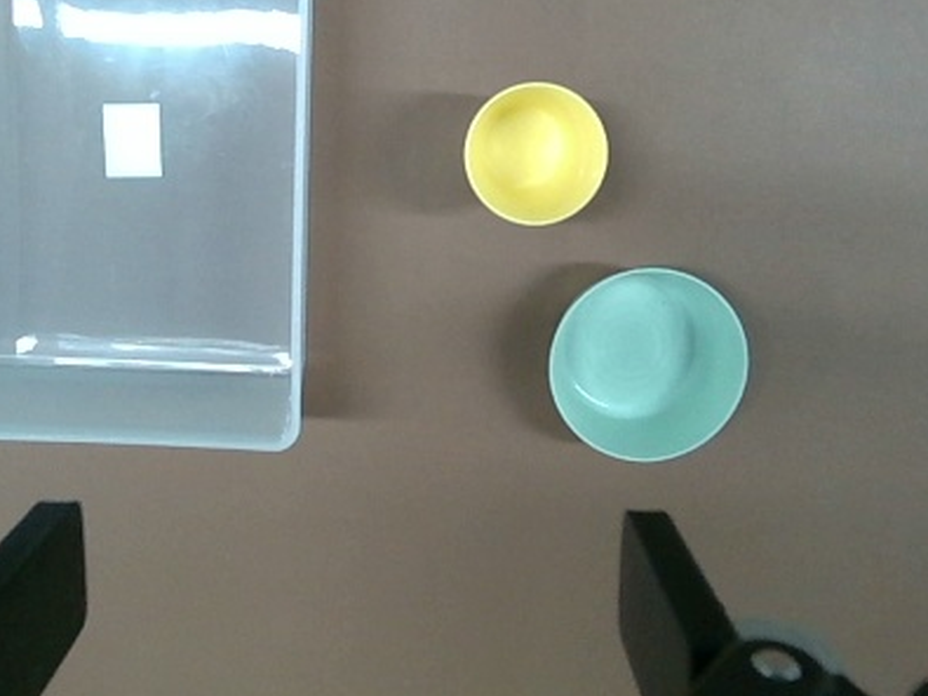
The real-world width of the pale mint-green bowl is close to 12.0 centimeters.
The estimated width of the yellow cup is 8.3 centimeters.
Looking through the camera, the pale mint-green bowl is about 58.8 centimeters away.
